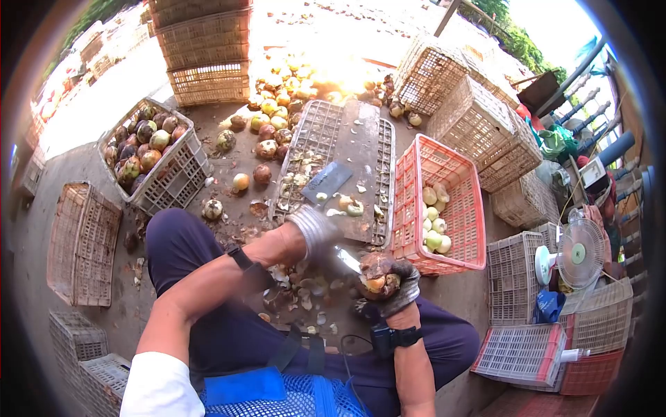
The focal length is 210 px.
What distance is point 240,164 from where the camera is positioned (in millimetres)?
822

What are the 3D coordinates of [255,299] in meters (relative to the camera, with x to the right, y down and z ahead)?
(-0.271, 0.283, 0.692)

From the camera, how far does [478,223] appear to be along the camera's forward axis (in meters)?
0.721

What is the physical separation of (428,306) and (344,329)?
36.2 centimetres

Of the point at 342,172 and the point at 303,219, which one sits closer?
the point at 303,219

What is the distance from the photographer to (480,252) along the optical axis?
664mm

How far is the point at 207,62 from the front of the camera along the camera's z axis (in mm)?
655

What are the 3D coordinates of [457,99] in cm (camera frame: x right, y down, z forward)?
(62.7, -59.9, 80.8)

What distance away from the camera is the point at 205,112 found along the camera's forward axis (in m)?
0.883

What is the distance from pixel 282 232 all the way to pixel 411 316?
0.280 meters

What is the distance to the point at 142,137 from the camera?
47.1cm

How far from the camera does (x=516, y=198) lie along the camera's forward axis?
0.929 m

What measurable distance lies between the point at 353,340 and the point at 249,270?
58.7cm

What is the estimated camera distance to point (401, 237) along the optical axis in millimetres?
727

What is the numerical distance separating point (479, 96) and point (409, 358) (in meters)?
1.046

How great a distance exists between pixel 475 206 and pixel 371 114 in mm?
569

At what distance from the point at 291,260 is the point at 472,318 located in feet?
3.145

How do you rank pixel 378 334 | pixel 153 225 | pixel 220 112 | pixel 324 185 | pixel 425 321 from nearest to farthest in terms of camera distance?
pixel 153 225, pixel 378 334, pixel 425 321, pixel 324 185, pixel 220 112

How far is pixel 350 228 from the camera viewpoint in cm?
54.8

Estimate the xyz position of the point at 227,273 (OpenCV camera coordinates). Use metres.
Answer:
(-0.157, 0.082, 0.289)

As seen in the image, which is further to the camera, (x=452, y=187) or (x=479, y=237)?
(x=452, y=187)

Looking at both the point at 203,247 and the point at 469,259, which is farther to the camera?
the point at 469,259

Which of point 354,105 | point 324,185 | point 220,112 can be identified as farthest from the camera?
point 220,112
